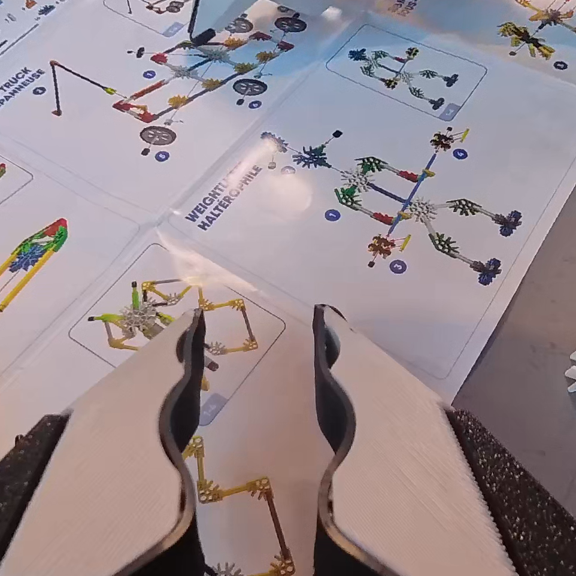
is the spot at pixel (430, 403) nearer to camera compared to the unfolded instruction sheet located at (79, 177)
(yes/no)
Yes

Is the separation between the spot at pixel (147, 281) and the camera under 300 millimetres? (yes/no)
Yes

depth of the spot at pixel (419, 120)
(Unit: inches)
10.3

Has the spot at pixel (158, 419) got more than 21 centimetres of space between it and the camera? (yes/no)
No

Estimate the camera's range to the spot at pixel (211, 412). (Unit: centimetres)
17.2

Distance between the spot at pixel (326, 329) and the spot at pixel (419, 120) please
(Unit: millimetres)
171

